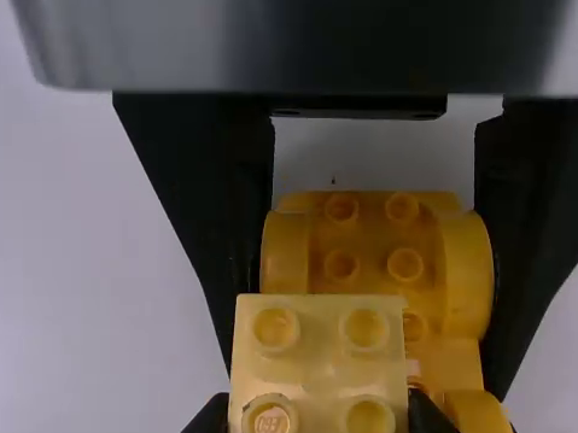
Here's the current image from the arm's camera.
> So which is further, the pale yellow block at (321,361) or the point at (404,167)?
A. the point at (404,167)
B. the pale yellow block at (321,361)
A
> If you measured from the camera, how much farther would the point at (451,110) be than the point at (267,391)?
A. 0.193m
B. 0.423m
C. 0.088m
D. 0.927m
C
> how about the point at (76,121), is it farther than 0.1m from the camera
A. No
B. Yes
B
> Would you say the point at (272,362) sits under 0.04m away from the camera?
A. No
B. Yes
A
> depth from camera for the point at (104,185)
A. 0.166m
B. 0.080m
A
